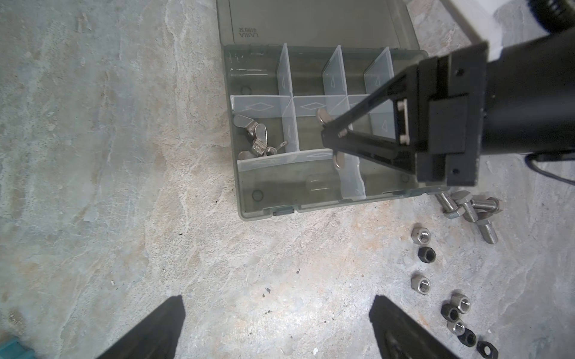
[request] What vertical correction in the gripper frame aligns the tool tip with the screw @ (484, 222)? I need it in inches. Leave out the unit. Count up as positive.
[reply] -4.2
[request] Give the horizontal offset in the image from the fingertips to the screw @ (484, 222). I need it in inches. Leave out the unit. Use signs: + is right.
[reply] +13.7
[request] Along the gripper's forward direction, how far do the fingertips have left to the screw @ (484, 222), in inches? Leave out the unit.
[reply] 8.3
